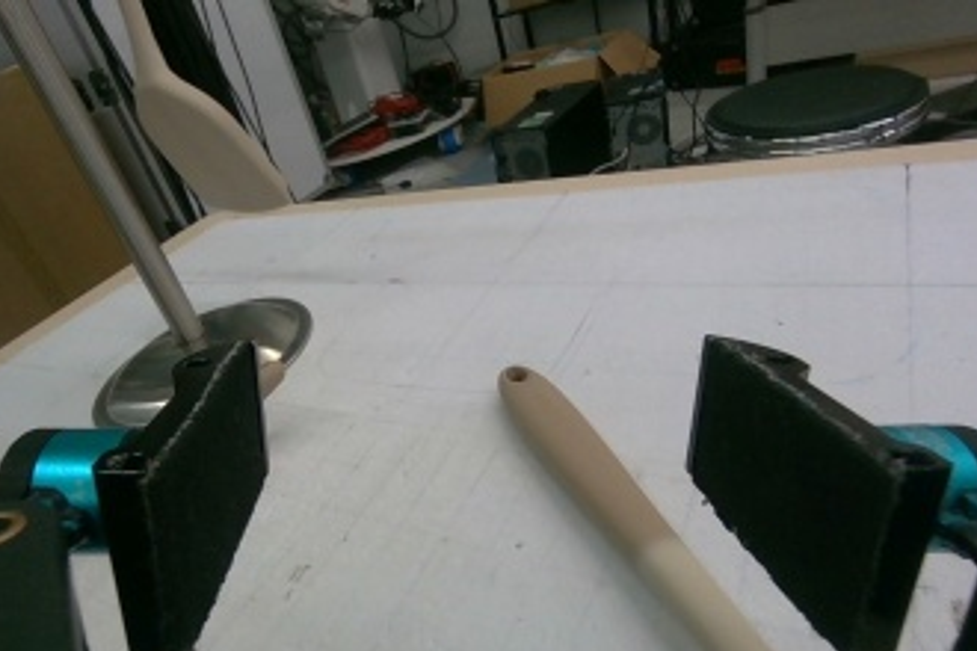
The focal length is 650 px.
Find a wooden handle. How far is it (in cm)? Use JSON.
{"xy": [552, 424], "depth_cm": 24.2}
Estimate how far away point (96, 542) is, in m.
0.069
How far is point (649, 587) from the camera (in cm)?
18.4
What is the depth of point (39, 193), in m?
1.898
